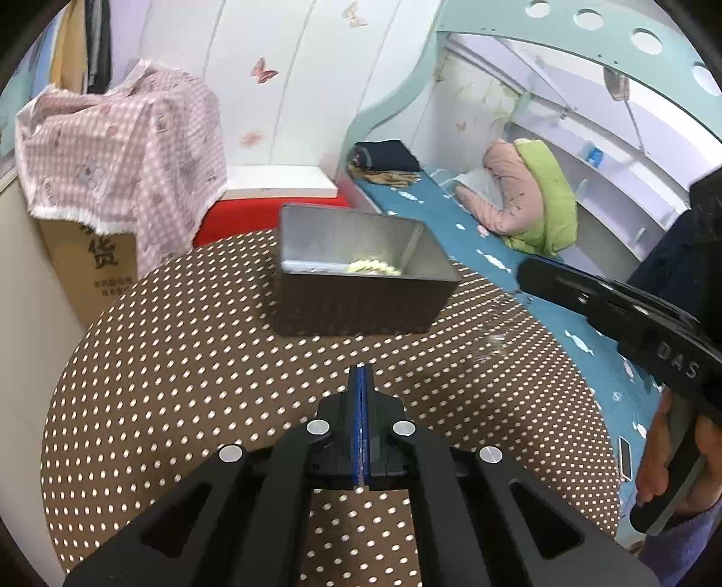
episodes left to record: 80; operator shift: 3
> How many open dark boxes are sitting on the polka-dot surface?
Just one.
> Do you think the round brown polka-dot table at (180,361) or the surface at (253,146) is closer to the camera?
The round brown polka-dot table at (180,361), by the look of it.
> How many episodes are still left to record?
There are 80 episodes left to record.
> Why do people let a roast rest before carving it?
Resting helps the meat hold on to its juices when it's cut.
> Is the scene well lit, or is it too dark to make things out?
It's brightly lit, and things are easy to make out.
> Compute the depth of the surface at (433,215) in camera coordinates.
It's roughly 47.2 inches from the lens.
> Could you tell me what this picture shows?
A gripper is held over a table with a brown polka-dot cover and a dark open box on it, with a bed and shelves in the background.
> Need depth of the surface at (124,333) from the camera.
Approximately 6.5 inches.
